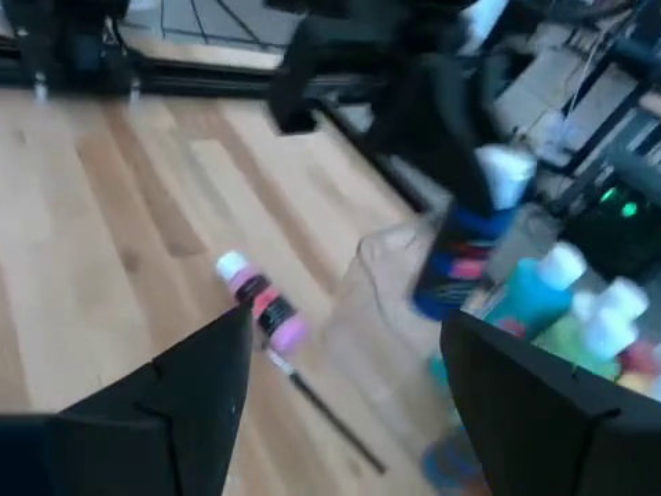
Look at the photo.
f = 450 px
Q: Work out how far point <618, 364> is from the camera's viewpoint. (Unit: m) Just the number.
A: 0.31
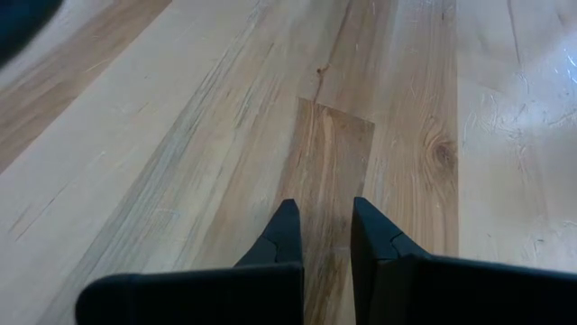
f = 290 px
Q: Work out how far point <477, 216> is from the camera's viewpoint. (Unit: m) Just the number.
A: 0.13
